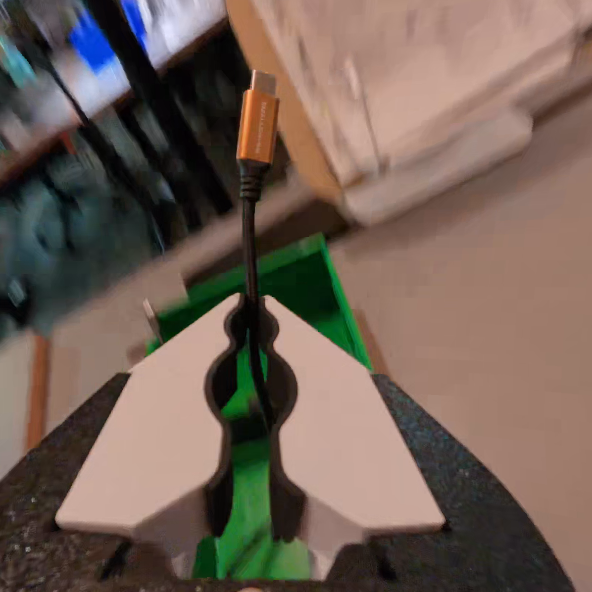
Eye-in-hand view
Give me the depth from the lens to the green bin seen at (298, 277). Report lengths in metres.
around 0.434 metres

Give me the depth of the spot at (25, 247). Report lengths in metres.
around 2.673 metres

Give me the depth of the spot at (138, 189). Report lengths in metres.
around 1.816 metres

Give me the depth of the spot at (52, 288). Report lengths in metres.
around 2.212 metres

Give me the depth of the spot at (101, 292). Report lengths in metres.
around 1.993 metres

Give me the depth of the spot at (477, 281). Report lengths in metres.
around 0.445 metres

